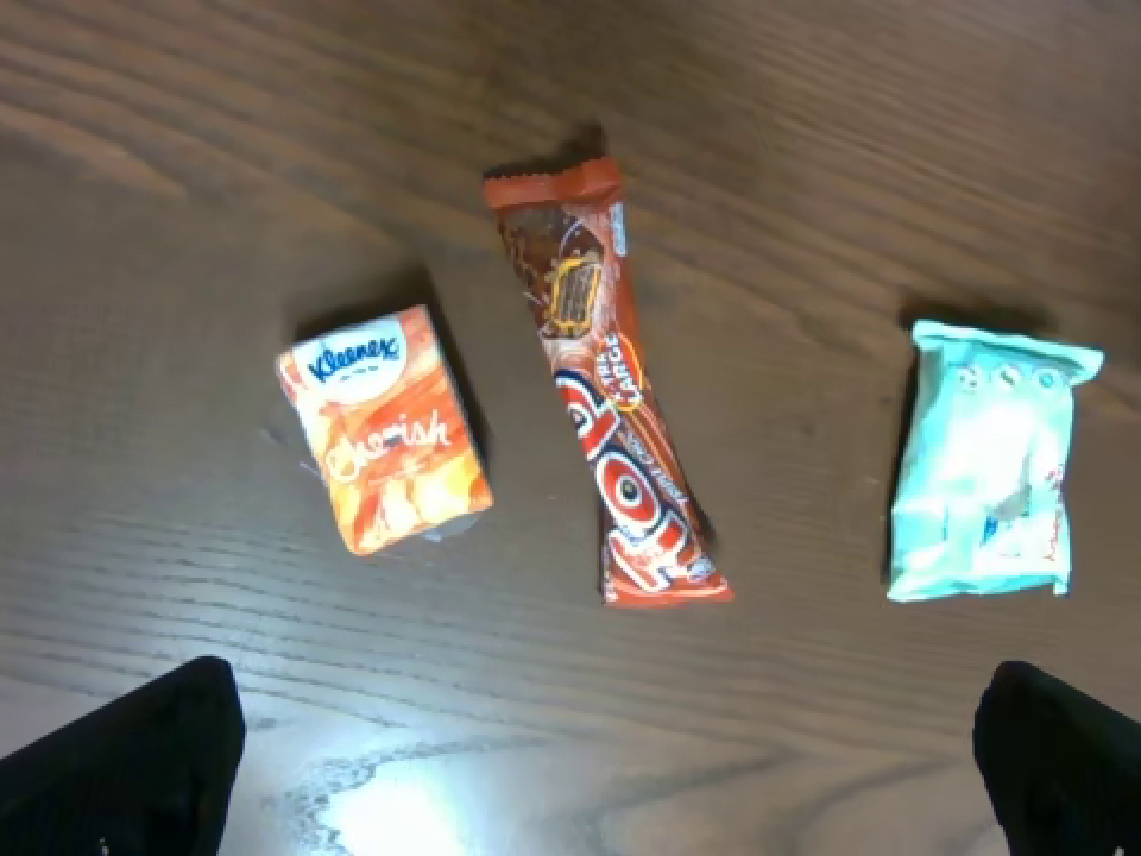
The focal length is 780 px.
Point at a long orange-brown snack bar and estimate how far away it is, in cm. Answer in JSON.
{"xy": [562, 205], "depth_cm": 27.8}
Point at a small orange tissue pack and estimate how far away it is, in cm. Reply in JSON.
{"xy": [367, 379], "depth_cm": 25.6}
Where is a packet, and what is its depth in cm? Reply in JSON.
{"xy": [978, 510], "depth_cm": 33.4}
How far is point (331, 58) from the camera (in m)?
0.28
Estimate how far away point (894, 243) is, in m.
0.34
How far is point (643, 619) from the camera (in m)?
0.32
